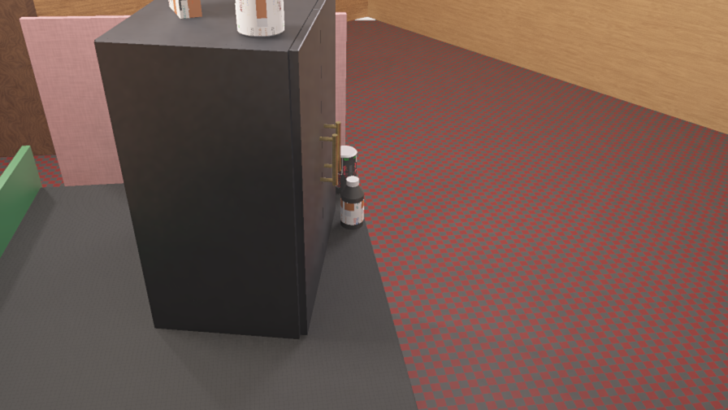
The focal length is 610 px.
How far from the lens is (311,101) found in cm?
106.6

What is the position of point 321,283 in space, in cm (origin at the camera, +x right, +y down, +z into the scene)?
(-9.5, 17.4, 135.2)

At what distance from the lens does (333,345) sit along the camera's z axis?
1.194m

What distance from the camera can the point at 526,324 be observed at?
2308mm

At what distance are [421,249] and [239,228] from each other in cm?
170.2

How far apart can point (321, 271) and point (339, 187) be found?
34.5cm

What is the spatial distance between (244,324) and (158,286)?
180mm

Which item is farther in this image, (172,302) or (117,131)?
(172,302)

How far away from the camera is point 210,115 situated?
3.150 feet

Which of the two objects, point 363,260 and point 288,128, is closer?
point 288,128

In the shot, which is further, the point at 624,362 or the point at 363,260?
the point at 624,362

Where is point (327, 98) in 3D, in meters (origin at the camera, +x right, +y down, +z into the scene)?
(-0.078, -0.224, 1.278)

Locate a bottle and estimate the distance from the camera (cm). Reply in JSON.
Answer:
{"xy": [352, 204], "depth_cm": 149.3}

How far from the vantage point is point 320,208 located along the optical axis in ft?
4.230

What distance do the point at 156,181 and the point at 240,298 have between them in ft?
0.907

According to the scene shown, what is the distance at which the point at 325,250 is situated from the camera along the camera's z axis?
1.433 meters

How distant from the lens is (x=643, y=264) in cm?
264.7

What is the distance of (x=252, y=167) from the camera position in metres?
1.005
